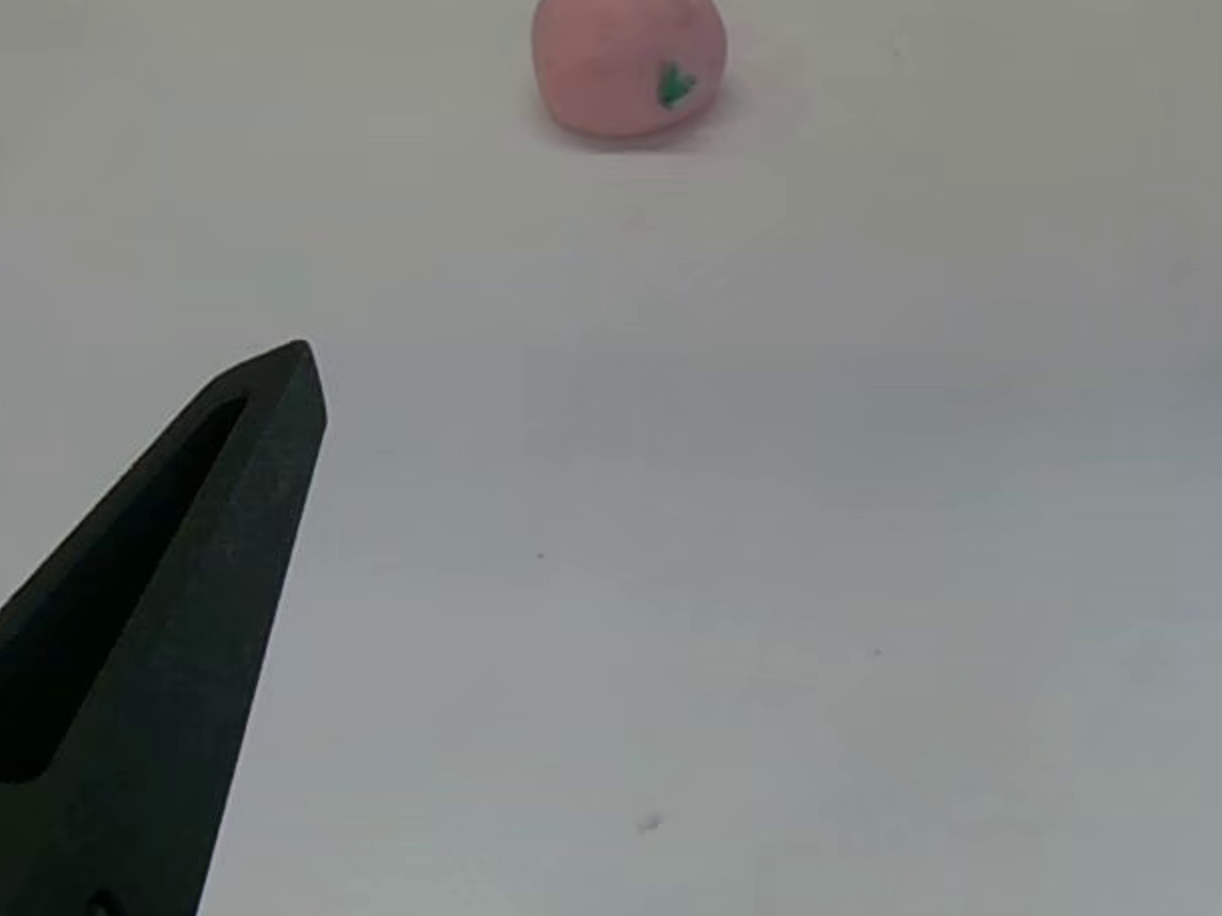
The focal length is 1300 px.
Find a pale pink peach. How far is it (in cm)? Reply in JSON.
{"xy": [623, 27], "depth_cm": 39.9}
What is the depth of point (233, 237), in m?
0.393
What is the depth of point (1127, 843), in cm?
26.0
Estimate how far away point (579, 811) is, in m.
0.264
